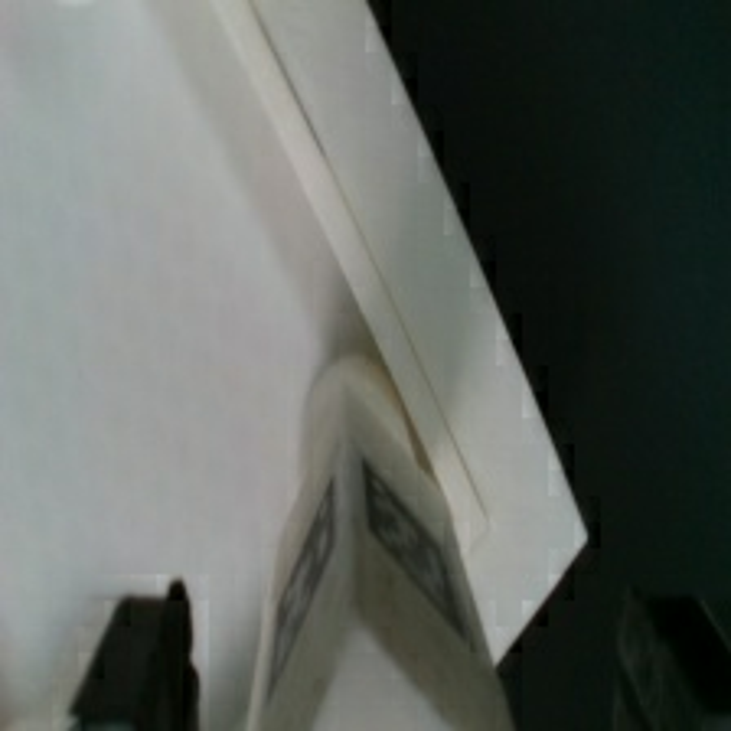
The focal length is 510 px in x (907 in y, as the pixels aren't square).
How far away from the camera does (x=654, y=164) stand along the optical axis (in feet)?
0.520

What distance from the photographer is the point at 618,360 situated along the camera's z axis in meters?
0.166

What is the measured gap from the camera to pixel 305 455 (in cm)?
15.5

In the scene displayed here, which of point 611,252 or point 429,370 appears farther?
point 611,252

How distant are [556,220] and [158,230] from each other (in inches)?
4.62

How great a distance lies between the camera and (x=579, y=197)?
158 mm

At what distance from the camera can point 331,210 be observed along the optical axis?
4.89 inches

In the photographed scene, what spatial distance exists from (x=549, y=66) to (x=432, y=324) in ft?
0.200

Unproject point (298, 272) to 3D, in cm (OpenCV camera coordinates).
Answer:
(-2.1, -1.4, 15.1)

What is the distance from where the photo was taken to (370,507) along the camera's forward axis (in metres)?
0.092

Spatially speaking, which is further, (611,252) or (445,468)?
(611,252)

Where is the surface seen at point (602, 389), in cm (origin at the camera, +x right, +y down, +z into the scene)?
(7.5, 0.5, 16.7)

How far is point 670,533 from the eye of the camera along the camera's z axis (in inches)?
6.95

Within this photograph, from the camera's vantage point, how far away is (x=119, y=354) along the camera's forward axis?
15.0 centimetres

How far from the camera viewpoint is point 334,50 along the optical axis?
119 millimetres

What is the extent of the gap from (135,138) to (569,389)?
5.37 inches

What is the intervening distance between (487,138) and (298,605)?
9.9 centimetres

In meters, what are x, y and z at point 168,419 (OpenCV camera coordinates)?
(-0.060, 0.010, 0.154)

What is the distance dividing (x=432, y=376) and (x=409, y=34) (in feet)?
0.186

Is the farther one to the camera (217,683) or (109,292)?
(217,683)
